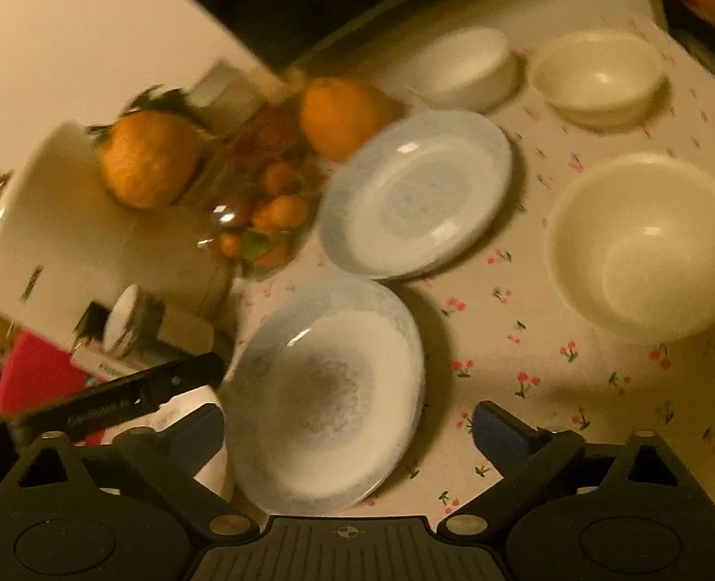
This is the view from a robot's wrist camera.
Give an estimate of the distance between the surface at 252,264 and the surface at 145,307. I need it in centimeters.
14.0
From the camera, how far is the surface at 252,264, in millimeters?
442
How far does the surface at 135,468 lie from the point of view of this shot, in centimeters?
6.7
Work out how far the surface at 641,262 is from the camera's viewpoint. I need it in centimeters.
20.0
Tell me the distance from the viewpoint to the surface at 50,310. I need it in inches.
13.6
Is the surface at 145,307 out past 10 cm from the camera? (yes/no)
yes
